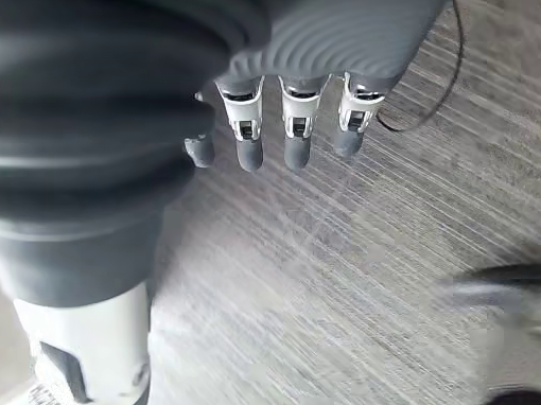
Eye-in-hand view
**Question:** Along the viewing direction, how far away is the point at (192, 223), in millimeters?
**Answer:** About 1106 millimeters

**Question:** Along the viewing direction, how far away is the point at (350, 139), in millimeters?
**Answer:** About 179 millimeters

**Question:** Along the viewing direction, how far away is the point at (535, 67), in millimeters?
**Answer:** About 502 millimeters

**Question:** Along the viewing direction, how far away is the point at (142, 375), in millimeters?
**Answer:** About 108 millimeters

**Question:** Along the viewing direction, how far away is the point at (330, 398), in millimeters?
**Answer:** About 1038 millimeters

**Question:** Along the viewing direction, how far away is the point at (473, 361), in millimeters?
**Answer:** About 721 millimeters

